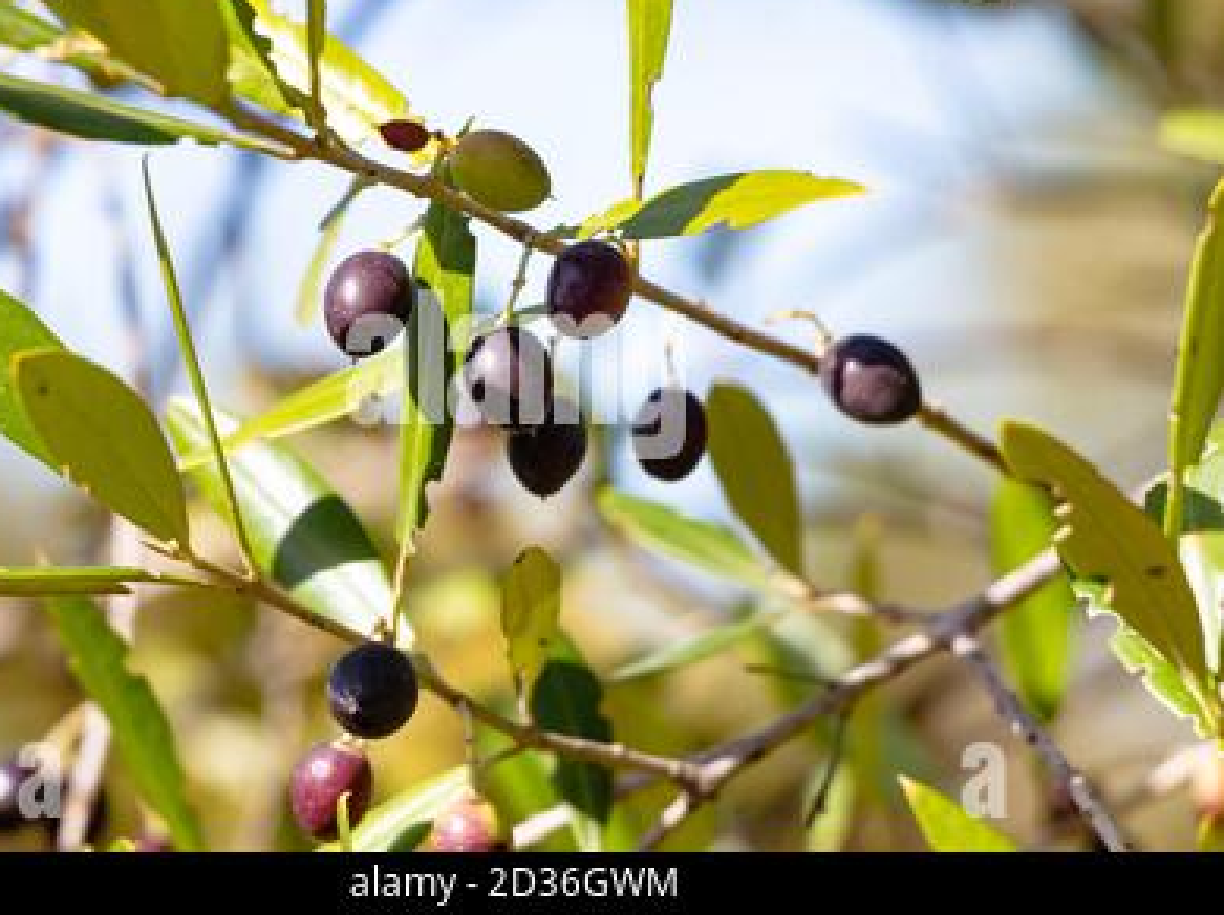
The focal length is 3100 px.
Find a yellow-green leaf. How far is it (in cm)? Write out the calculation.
Position in the image: (1115, 548)
Edges: (1017, 422), (1209, 696)
Span in the image = sqrt((1209 - 1017)^2 + (696 - 422)^2) = 335 px
Actual span: about 4.4 cm
Distance from the camera = focal length * actual span / span in the image = 3100 * 4.4 / 335 = 40.7 cm
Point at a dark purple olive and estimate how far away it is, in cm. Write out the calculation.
Position in the image: (366, 303)
Edges: (350, 353), (385, 253)
Span in the image = sqrt((385 - 350)^2 + (353 - 253)^2) = 106 px
Actual span: about 1.4 cm
Distance from the camera = focal length * actual span / span in the image = 3100 * 1.4 / 106 = 40.9 cm
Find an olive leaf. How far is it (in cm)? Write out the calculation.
Position in the image: (432, 360)
Edges: (410, 545), (451, 212)
Span in the image = sqrt((451 - 410)^2 + (545 - 212)^2) = 336 px
Actual span: about 4.7 cm
Distance from the camera = focal length * actual span / span in the image = 3100 * 4.7 / 336 = 43.4 cm
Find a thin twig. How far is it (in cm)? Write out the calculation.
Position in the image: (1043, 746)
Edges: (958, 636), (1124, 850)
Span in the image = sqrt((1124 - 958)^2 + (850 - 636)^2) = 271 px
Actual span: about 3.7 cm
Distance from the camera = focal length * actual span / span in the image = 3100 * 3.7 / 271 = 42.3 cm
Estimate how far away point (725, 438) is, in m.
0.54
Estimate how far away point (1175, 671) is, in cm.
42.8
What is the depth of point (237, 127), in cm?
40.5
